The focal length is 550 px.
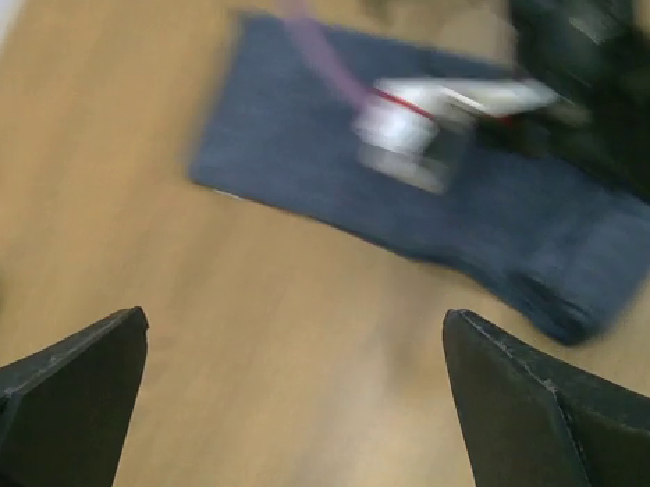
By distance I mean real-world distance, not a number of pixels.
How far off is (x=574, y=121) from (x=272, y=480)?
29.0 cm

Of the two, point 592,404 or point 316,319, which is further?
point 316,319

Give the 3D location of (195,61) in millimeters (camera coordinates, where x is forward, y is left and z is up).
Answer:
(452, 107, 150)

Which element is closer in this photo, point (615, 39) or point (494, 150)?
point (615, 39)

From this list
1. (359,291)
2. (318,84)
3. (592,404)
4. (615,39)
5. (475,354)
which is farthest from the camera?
(318,84)

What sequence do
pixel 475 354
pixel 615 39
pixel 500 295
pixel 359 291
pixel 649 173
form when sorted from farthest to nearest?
1. pixel 359 291
2. pixel 500 295
3. pixel 649 173
4. pixel 615 39
5. pixel 475 354

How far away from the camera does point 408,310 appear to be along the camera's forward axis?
364 mm

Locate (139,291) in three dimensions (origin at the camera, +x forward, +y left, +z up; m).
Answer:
(0.426, 0.146, -0.038)

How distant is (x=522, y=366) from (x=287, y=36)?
384 millimetres

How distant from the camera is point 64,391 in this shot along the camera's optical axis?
10.2cm

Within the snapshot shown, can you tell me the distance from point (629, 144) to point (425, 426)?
20.2 centimetres

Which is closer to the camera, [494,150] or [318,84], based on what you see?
[494,150]

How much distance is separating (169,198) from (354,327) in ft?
0.601

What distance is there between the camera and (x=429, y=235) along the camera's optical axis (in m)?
0.367

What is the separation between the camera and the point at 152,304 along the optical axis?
42.1 cm

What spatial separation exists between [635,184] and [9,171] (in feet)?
1.627

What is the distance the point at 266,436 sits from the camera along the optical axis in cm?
37.5

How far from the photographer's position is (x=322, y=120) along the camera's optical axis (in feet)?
1.333

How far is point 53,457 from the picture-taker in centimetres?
9.7

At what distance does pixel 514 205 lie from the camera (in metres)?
0.353

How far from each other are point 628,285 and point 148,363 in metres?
0.331

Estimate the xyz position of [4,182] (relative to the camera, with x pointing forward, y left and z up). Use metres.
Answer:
(0.489, 0.292, 0.055)

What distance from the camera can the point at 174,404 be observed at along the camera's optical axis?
0.399 meters
